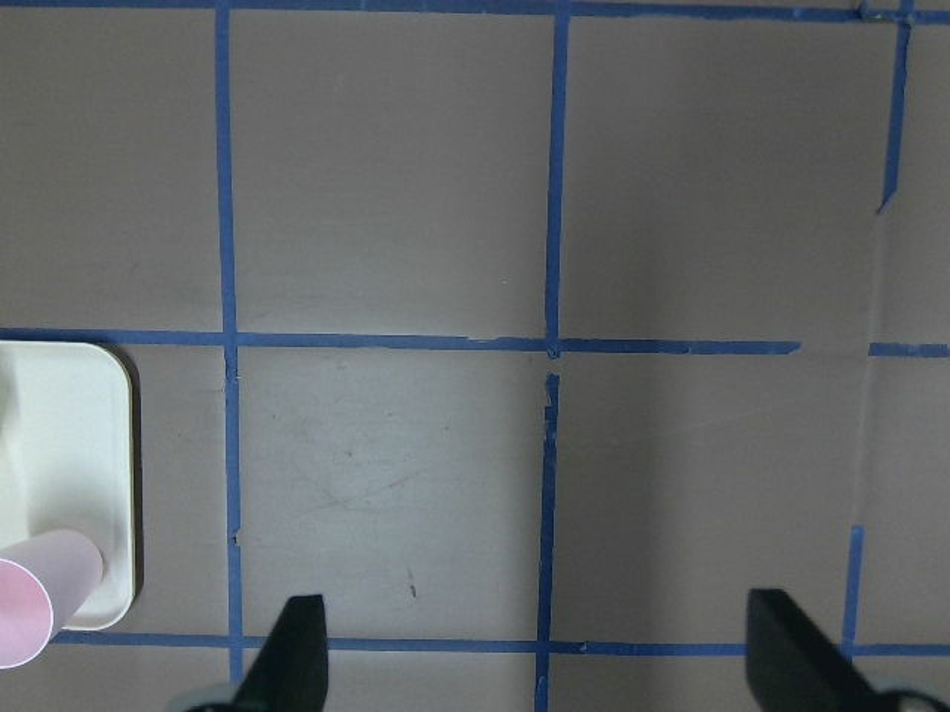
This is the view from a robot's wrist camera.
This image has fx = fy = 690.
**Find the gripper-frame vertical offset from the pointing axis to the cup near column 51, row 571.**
Down by 12.1 centimeters.

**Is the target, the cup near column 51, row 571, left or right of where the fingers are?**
Left.

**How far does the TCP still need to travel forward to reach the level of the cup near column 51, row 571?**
29.0 centimeters.

